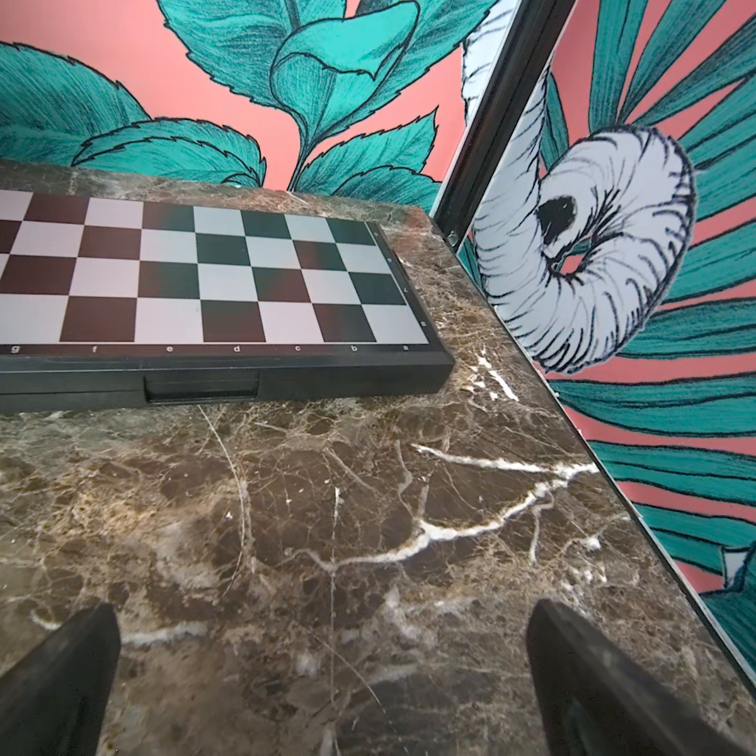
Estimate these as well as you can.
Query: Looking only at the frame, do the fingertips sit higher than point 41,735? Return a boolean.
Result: True
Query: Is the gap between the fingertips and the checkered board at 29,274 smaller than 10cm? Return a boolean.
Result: False
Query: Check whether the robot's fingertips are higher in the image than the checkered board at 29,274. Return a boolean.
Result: False
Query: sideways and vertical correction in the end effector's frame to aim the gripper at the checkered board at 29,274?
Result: Left: 14.9cm, then up: 4.0cm
